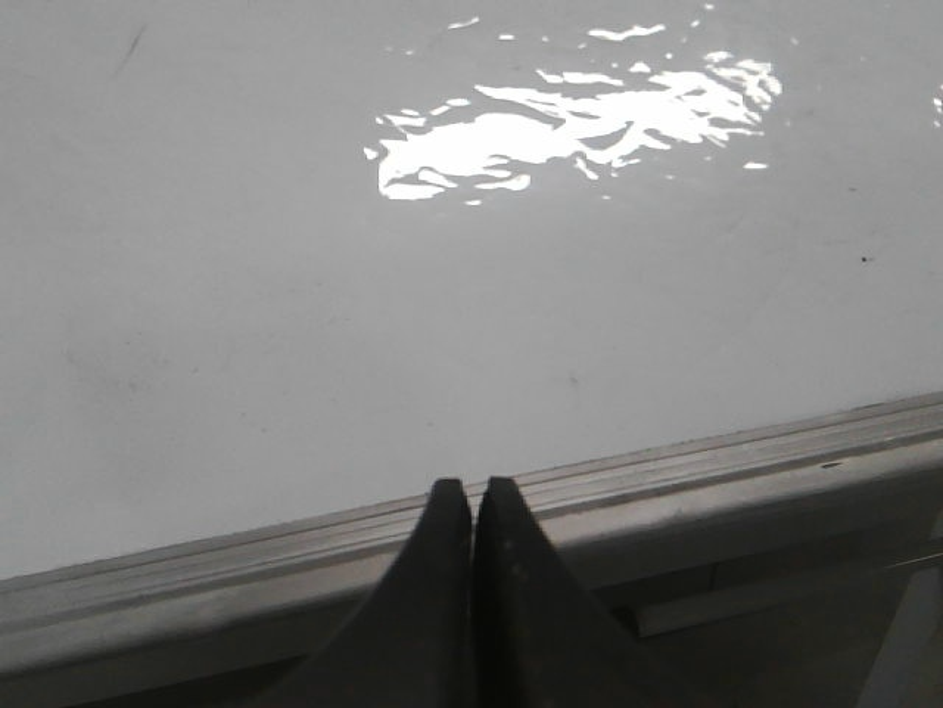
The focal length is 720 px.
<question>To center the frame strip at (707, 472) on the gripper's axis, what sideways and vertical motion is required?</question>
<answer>Right 57 mm and down 21 mm</answer>
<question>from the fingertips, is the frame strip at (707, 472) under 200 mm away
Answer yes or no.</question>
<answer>Yes</answer>
